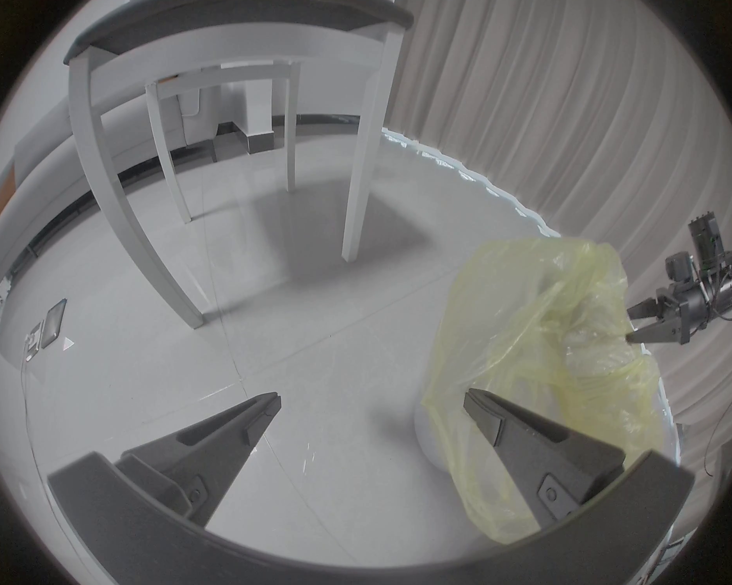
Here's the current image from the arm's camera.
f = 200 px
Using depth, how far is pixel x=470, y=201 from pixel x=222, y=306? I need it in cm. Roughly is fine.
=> Approx. 102 cm.
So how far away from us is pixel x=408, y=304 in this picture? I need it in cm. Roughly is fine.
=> Approx. 40 cm.
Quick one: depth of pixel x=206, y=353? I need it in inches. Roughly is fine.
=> Approx. 11 in.
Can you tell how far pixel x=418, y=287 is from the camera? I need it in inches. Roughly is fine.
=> Approx. 17 in.
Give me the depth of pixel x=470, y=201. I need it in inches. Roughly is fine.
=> Approx. 33 in.
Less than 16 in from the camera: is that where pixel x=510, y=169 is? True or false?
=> False.
